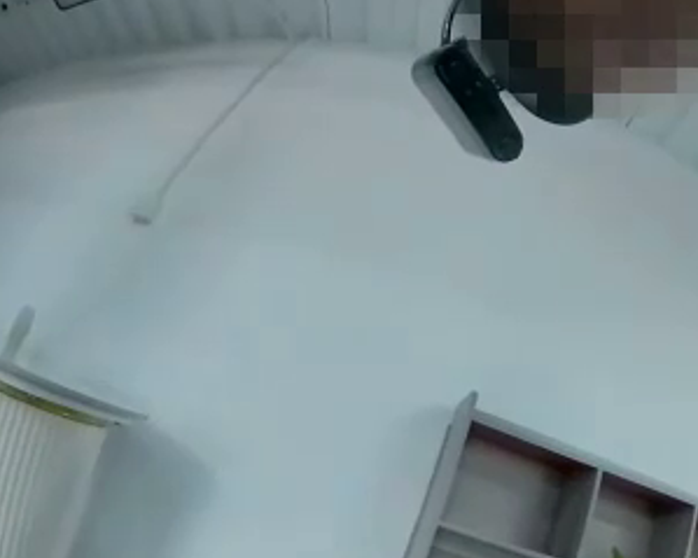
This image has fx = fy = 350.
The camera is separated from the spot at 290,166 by 1197 mm.
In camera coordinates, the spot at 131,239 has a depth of 1081 mm.
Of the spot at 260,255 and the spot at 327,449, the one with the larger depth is the spot at 260,255.
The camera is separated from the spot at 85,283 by 1005 mm.
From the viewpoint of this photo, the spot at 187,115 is 1435 mm away.
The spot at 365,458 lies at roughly 689 mm from the camera.
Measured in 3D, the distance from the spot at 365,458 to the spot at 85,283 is 1007 mm.
